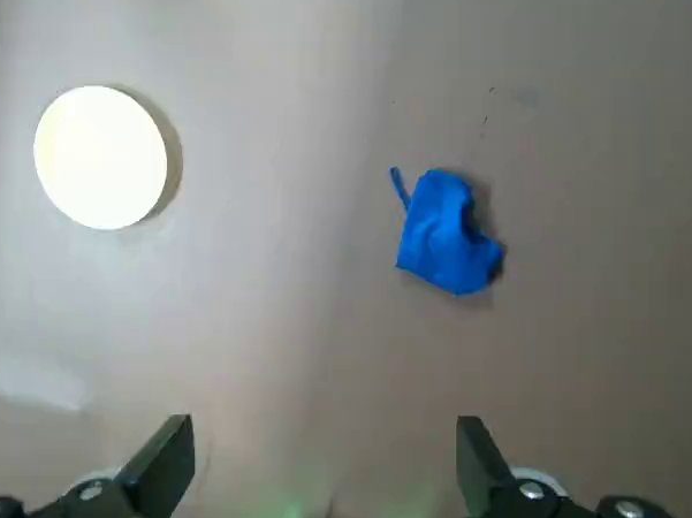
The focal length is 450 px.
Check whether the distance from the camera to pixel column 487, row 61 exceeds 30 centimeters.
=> Yes
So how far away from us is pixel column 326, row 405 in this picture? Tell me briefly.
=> Estimated at 65.3 centimeters.
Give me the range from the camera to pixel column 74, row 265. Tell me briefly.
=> Estimated at 65.0 centimeters.
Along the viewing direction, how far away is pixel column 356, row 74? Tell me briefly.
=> Estimated at 56.3 centimeters.
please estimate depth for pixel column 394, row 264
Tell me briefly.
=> Maybe 60.4 centimeters.
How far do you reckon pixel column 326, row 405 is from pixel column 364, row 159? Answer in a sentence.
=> My estimate is 35.7 centimeters.
